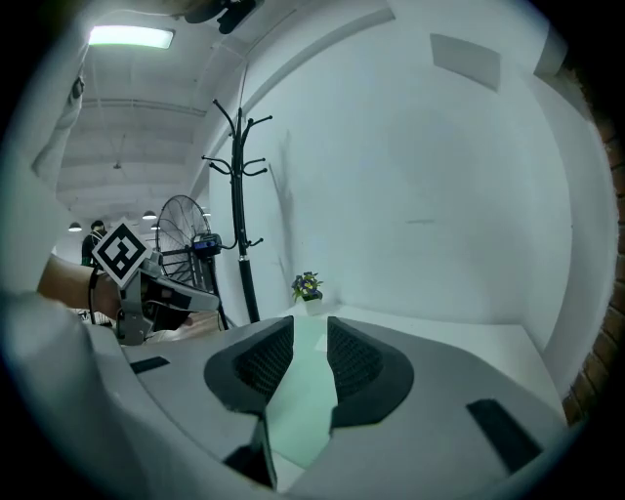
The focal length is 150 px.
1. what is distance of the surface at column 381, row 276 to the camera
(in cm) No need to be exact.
46 centimeters
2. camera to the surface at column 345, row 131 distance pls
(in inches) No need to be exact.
19 inches
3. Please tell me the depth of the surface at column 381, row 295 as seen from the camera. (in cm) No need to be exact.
46 centimeters
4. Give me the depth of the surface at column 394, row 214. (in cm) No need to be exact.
42 centimeters
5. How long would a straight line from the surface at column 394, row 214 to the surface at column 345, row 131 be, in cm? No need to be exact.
37 centimeters
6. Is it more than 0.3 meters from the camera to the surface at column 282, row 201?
yes
